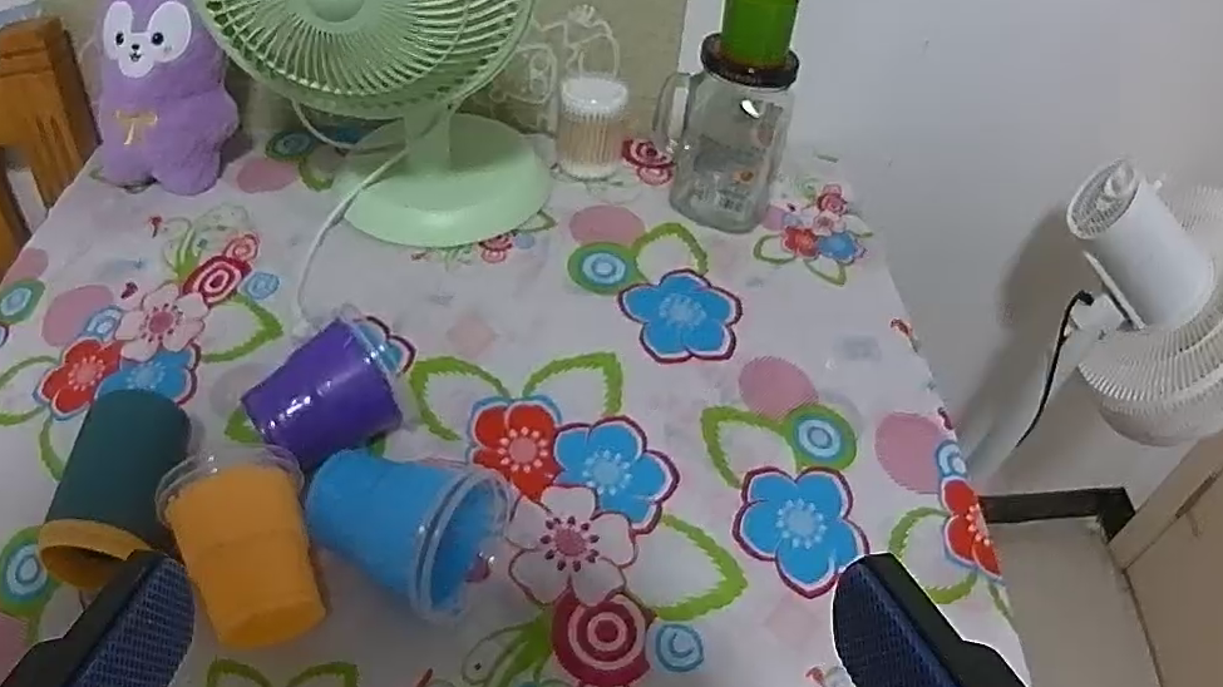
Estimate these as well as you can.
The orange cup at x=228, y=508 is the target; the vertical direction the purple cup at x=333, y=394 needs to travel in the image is down.
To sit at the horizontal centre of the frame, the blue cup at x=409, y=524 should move right.
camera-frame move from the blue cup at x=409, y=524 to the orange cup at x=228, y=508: 8.4 cm left, 0.4 cm up and 0.0 cm forward
